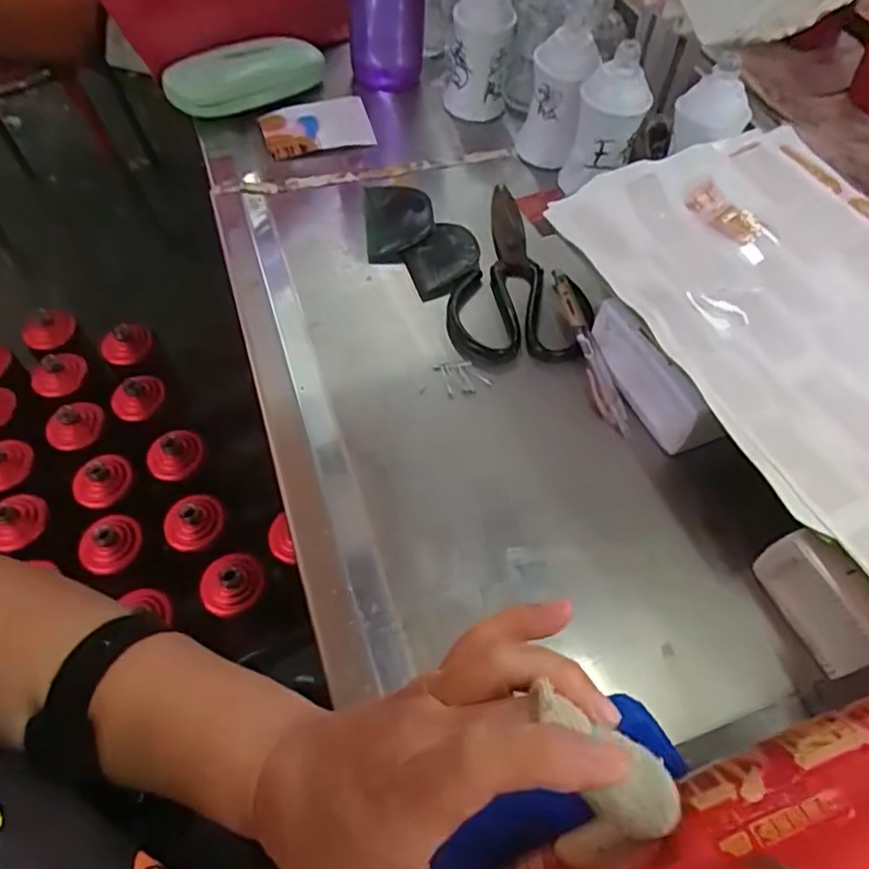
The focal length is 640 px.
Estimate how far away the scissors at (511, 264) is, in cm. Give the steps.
Edges: (504, 184), (504, 364)
Actual size across the line of sight ≈ 14.1 cm
Apparent size = 364 - 184 = 180 px
Distance from the camera = focal length · actual size / apparent size = 640 · 14.1 / 180 = 50.1 cm
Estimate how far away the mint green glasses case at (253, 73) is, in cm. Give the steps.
Edges: (165, 97), (324, 56)
Actual size across the line of sight ≈ 15.0 cm
Apparent size = √((324 - 165)² + (97 - 56)²) = 164 px
Distance from the camera = focal length · actual size / apparent size = 640 · 15.0 / 164 = 58.5 cm
